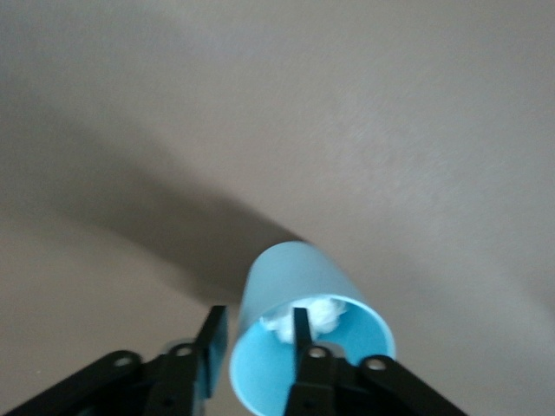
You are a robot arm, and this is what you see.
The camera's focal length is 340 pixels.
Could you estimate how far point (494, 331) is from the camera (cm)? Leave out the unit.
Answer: 26.3
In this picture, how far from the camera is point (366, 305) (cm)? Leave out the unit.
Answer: 14.6
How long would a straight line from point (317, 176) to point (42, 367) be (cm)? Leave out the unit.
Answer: 23.6
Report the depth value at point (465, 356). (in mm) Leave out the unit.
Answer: 269
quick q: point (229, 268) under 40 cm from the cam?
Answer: Yes
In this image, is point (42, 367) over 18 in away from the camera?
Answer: No
